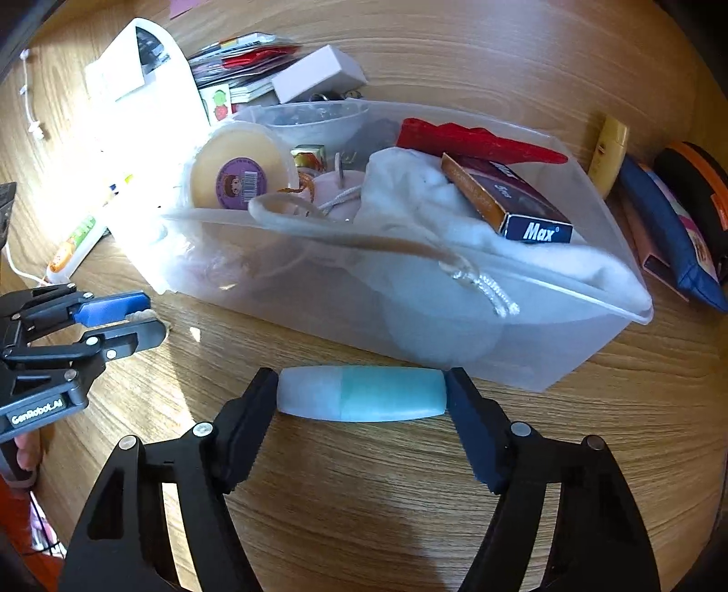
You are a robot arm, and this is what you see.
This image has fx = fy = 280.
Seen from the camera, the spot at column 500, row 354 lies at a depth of 10 cm.
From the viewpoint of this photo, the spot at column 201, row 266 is 12 cm away.
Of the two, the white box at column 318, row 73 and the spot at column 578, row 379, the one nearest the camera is the spot at column 578, row 379.
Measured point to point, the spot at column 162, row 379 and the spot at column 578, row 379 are 23 cm apart.
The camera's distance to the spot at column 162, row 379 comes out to 13 cm.
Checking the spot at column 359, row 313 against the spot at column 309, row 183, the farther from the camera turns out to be the spot at column 309, row 183.
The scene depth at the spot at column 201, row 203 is 10 cm.
